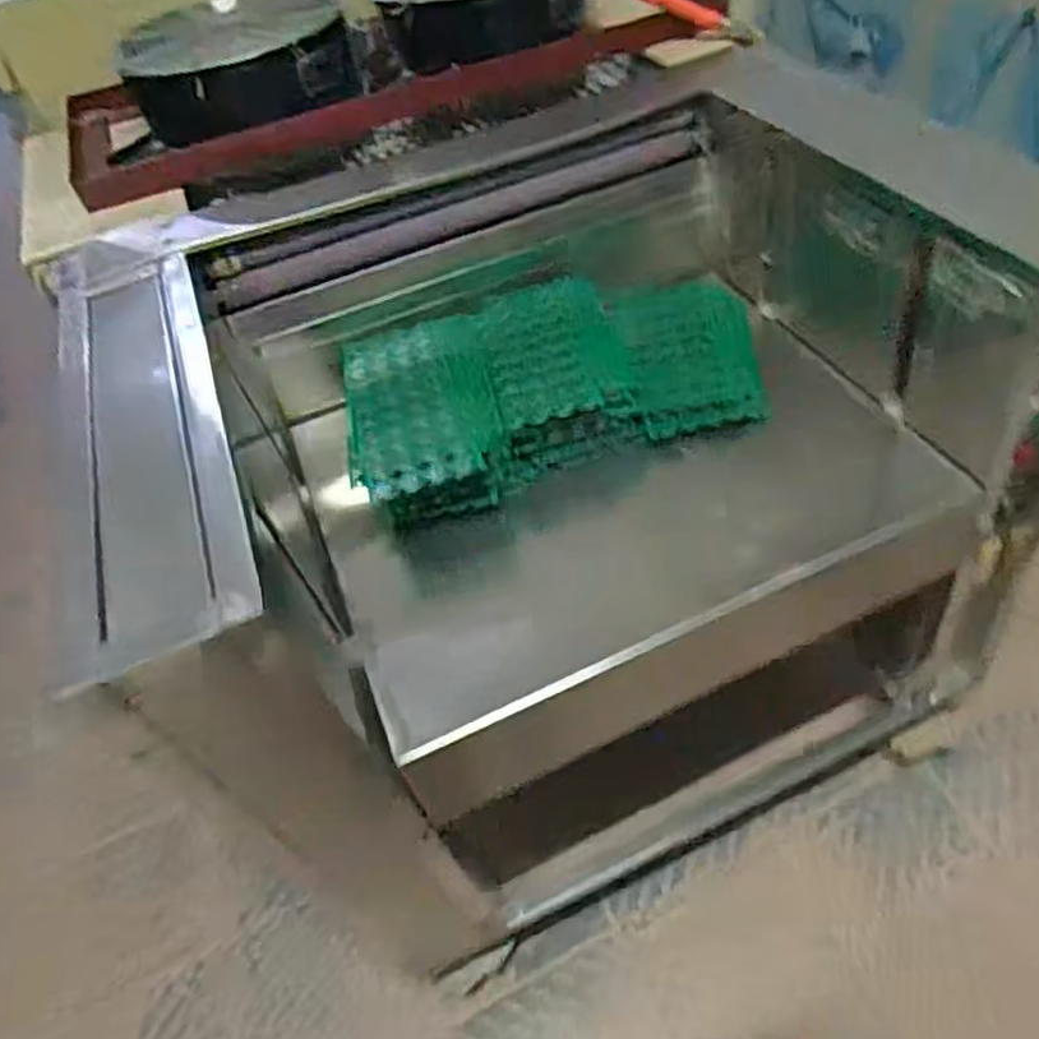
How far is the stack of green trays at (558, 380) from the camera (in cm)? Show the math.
Opposite edges: (541, 283), (575, 460)
Real span: about 22.8 cm
Apparent span = sqrt((575 - 541)^2 + (460 - 283)^2) = 180 px
Focal length: about 790 px
Depth = focal length * real span / apparent span = 790 * 22.8 / 180 = 100.1 cm
